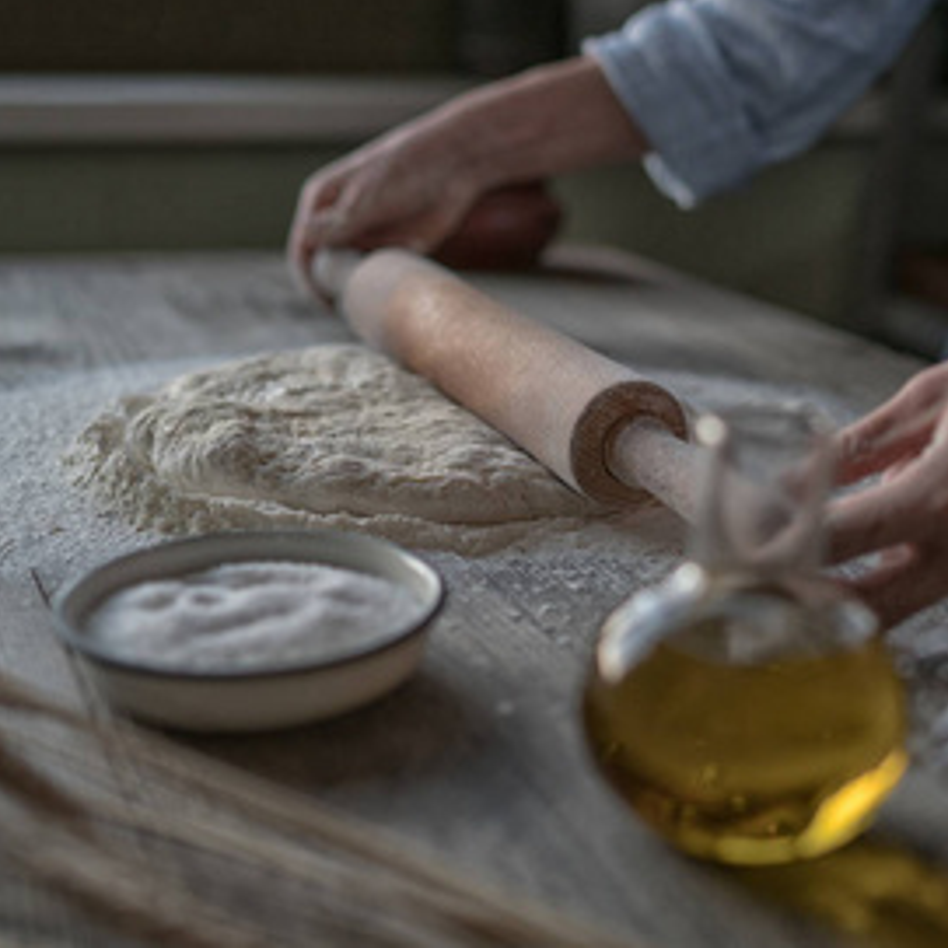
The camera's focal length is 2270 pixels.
* **closer to camera (the kneaded bread dough at (313, 456) vs the glass pitcher at (767, 669)):** The glass pitcher
* **the point at (243, 596) ↔ the wooden rolling pin at (519, 379) distance:** 32.6cm
* **the white ceramic bowl at (253, 683) z-depth:** 84.1cm
* **distance between the kneaded bread dough at (313, 456) and the white ceramic bowl at (253, 683):** 29.1cm
* **the wooden rolling pin at (519, 379)/the point at (529, 781) closer to camera:** The point at (529, 781)
* **the point at (788, 470) camera range:** 79.5cm
* **estimated depth of the point at (243, 596):** 88.8cm
